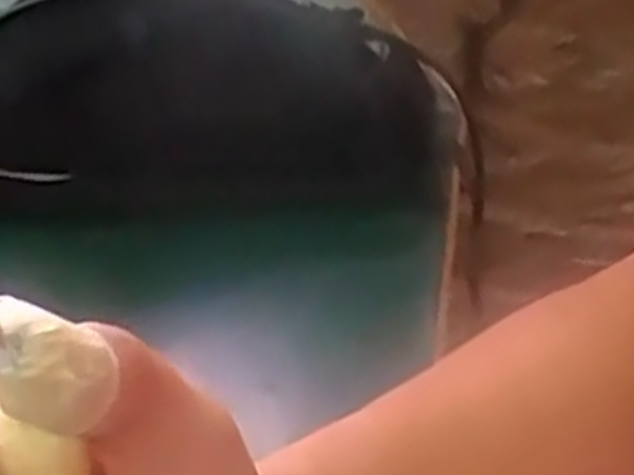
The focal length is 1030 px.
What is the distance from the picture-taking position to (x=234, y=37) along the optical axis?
516mm

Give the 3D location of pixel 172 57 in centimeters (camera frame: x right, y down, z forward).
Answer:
(-7.0, -8.8, 50.1)

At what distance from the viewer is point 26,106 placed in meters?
0.495

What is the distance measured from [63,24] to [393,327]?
0.272m

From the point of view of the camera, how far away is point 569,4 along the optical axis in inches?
50.08

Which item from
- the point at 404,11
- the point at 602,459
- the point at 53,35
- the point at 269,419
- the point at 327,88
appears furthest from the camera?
the point at 404,11

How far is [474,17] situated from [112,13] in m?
0.882

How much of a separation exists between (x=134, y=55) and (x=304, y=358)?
0.210 m

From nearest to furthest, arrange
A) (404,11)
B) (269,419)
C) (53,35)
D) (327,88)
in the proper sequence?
1. (53,35)
2. (327,88)
3. (269,419)
4. (404,11)

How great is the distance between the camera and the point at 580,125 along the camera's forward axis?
1331 millimetres

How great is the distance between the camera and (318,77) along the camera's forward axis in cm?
54.5

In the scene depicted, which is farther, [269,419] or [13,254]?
[269,419]

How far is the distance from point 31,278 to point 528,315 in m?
0.275

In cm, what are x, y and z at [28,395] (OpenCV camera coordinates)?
(-4.8, 2.6, 16.9)

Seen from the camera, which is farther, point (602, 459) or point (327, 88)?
point (327, 88)

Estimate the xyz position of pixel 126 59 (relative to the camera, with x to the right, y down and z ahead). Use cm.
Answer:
(-9.1, -8.6, 49.3)

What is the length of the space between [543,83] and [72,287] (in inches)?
35.83

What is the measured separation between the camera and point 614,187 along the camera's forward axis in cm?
136.6

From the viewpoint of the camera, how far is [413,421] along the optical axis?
30.3cm

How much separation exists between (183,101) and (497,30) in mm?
875

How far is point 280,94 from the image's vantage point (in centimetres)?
53.5

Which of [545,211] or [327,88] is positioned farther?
[545,211]

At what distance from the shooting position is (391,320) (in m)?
0.626
